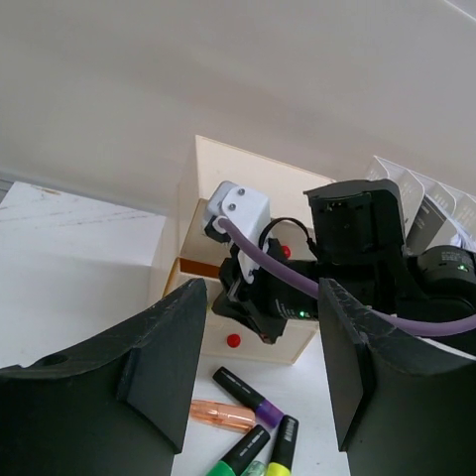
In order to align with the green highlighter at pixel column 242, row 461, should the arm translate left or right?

left

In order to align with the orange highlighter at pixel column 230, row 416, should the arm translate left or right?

left

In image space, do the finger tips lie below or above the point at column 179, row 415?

Above.

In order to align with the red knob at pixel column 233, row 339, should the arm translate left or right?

left

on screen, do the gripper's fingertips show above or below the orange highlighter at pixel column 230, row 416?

Above.

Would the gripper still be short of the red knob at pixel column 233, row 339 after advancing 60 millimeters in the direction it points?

Yes.

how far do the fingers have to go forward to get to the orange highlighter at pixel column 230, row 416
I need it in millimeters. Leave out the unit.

51

